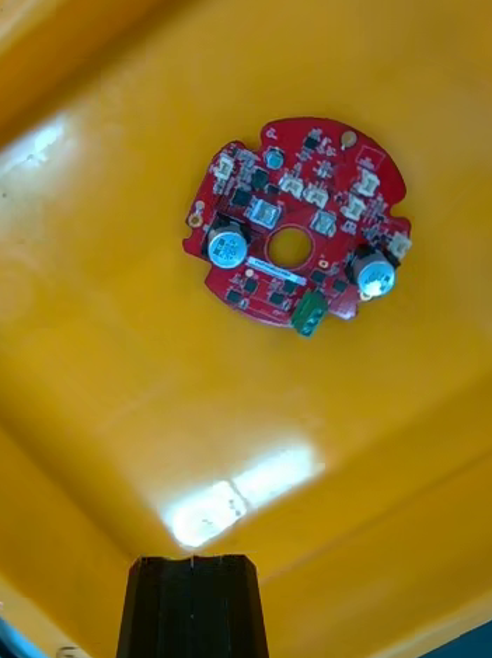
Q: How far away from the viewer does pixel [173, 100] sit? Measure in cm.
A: Maybe 21.7 cm.
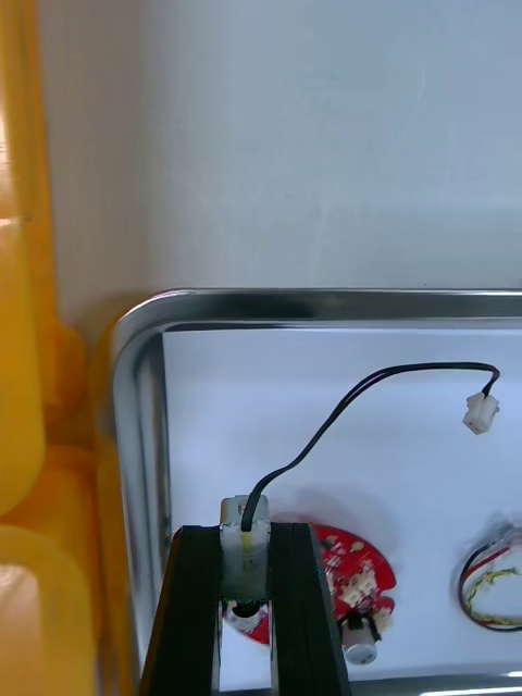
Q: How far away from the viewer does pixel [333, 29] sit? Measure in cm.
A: Maybe 16.3 cm.
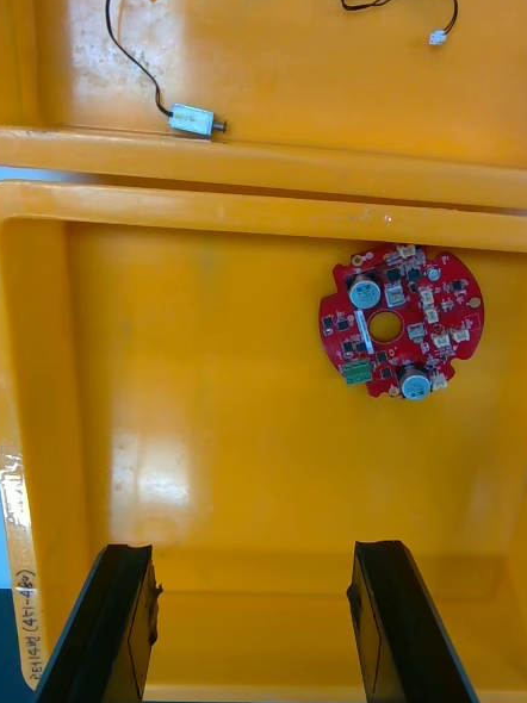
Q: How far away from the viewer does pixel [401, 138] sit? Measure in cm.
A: Maybe 24.0 cm.
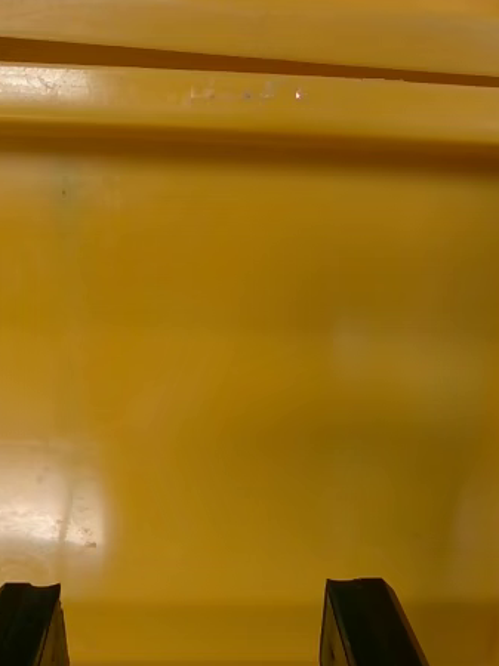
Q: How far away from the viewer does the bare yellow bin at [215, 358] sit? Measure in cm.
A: Maybe 25.4 cm.
